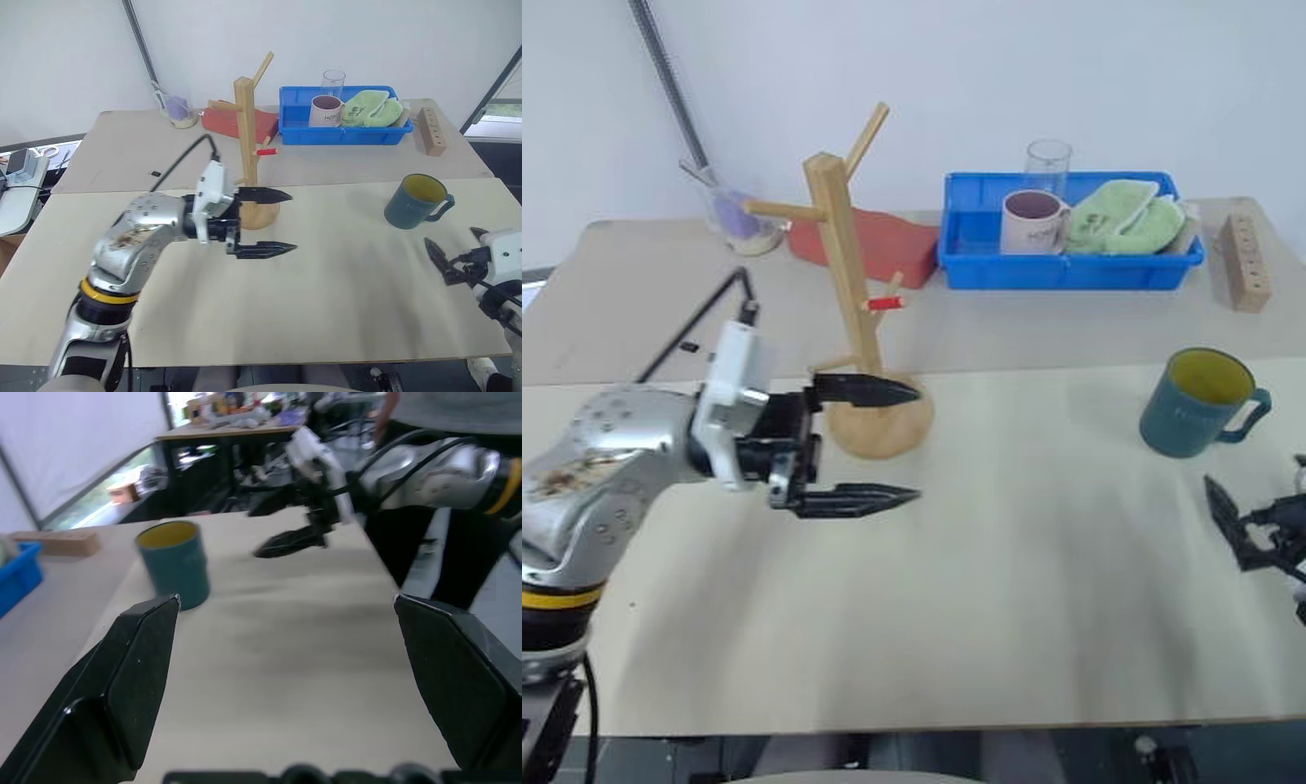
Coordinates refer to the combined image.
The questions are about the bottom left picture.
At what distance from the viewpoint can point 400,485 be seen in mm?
331

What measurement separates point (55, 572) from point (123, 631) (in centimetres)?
60.7

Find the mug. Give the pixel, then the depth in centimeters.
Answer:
[174,563], 37.3 centimeters

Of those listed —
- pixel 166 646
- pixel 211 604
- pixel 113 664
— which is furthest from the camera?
pixel 211 604

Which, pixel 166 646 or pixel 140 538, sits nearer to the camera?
pixel 166 646

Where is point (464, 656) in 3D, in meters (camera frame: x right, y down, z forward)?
(0.045, 0.015, 0.071)

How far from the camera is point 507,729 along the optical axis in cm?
6.2

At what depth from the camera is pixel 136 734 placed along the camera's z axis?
0.069 metres

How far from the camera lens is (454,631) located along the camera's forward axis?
75 millimetres

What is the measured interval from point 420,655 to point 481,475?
30.9 centimetres

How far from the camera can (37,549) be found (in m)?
0.514

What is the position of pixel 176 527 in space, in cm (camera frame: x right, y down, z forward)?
(-10.7, -7.9, 40.8)

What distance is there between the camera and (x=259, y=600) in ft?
1.385

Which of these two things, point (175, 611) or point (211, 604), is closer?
point (175, 611)

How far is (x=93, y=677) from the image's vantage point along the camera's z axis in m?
0.062

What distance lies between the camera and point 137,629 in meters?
0.073

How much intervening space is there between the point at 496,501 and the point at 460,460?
0.057 m

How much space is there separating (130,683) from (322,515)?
0.318 meters
